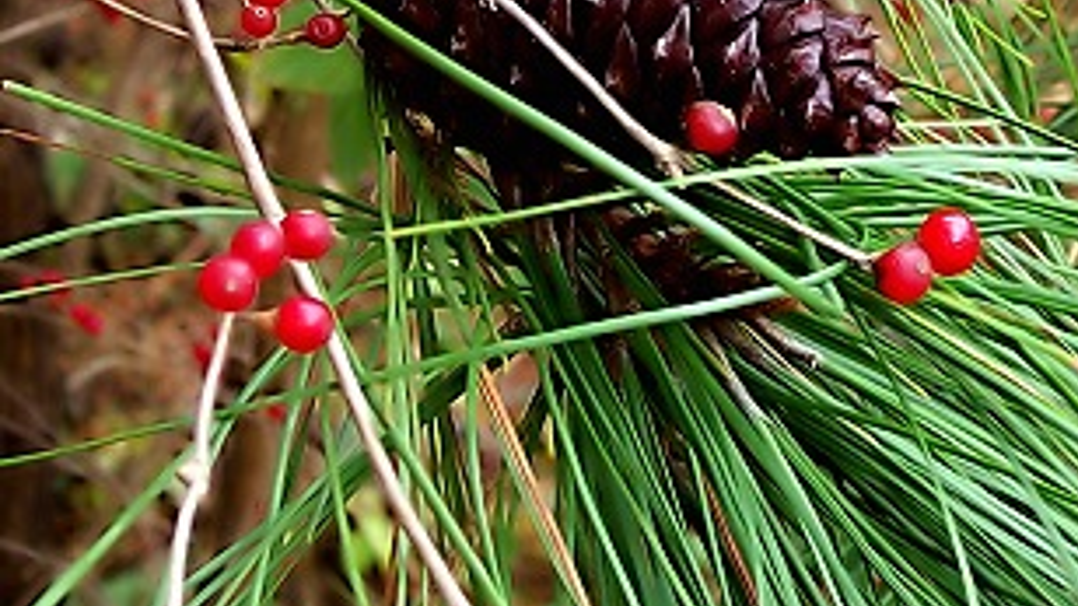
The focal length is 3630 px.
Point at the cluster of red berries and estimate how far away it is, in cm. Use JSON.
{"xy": [267, 260], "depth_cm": 58.1}
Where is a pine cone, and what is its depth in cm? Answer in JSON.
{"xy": [607, 1], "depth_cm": 66.5}
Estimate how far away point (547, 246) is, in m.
0.671
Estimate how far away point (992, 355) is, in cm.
65.4
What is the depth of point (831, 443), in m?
0.671
